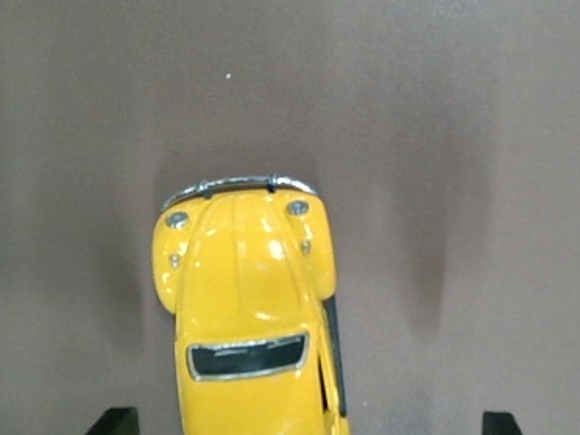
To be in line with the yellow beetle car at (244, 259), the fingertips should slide 16 millimetres left.
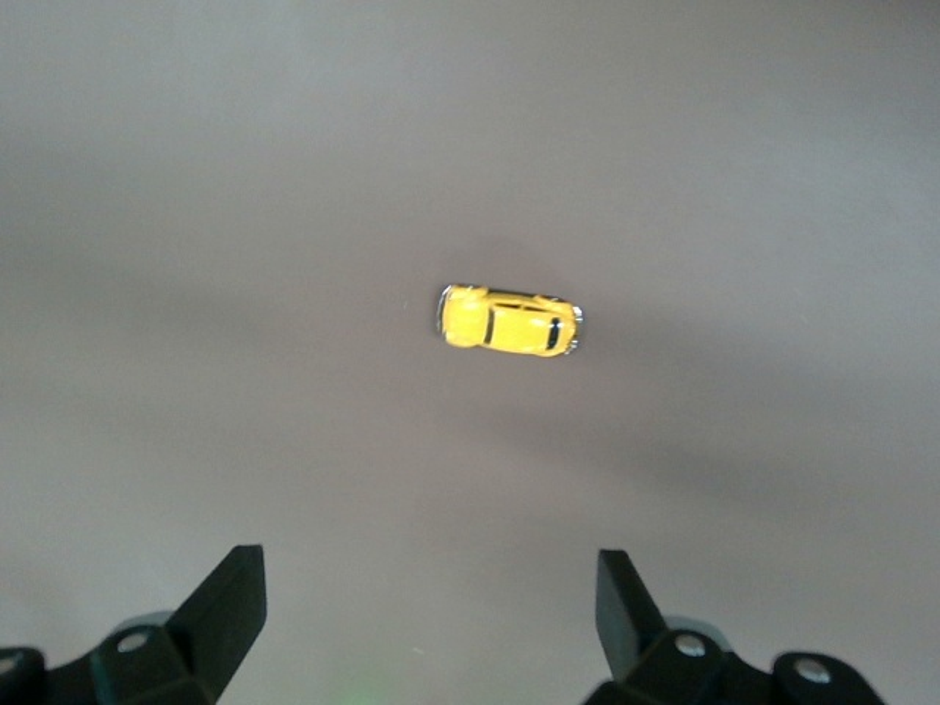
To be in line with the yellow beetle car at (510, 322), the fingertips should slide 41 millimetres right.
